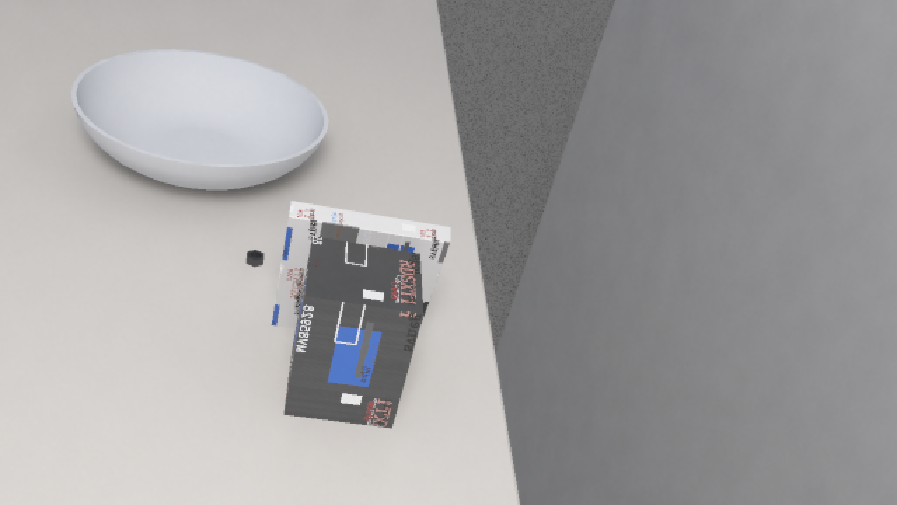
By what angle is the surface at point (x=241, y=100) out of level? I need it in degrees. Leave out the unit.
43
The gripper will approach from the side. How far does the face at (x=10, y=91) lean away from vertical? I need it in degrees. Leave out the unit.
90
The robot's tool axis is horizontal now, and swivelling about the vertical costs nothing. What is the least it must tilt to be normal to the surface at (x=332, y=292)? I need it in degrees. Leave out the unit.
89
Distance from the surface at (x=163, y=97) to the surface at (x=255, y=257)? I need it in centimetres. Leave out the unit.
17.7
